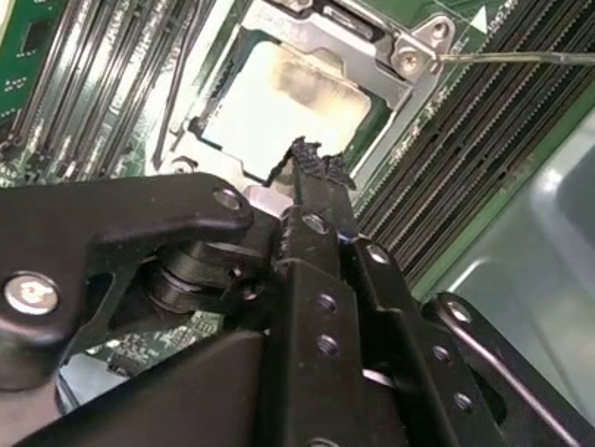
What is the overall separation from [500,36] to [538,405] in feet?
0.413

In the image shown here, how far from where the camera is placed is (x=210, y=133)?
0.193 meters

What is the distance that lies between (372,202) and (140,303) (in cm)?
12.8

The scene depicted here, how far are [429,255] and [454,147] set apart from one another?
0.152ft

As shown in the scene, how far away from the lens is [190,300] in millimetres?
108

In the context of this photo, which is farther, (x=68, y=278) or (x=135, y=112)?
(x=135, y=112)

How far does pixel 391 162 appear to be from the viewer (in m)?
0.209

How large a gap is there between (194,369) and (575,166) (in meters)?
0.176

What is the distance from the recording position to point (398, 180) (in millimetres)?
213

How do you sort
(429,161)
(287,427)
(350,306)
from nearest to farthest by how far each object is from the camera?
(287,427), (350,306), (429,161)

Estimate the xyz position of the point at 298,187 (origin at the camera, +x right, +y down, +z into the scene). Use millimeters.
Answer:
(0, -9, 145)

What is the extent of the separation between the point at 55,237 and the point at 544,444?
0.085 metres

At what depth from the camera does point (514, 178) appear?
0.215m

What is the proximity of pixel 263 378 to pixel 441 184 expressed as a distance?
0.152m

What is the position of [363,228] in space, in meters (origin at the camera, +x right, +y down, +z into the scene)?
(0.025, 0.002, 0.223)

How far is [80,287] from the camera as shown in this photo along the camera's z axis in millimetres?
73

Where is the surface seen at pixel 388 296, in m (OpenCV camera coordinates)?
(0.017, 0.014, 0.113)

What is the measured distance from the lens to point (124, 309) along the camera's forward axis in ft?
0.331

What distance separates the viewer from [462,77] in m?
0.194

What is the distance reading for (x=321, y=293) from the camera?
9.6cm

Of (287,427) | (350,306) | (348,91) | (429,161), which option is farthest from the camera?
(429,161)

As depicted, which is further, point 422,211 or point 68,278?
point 422,211

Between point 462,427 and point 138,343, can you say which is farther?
point 138,343
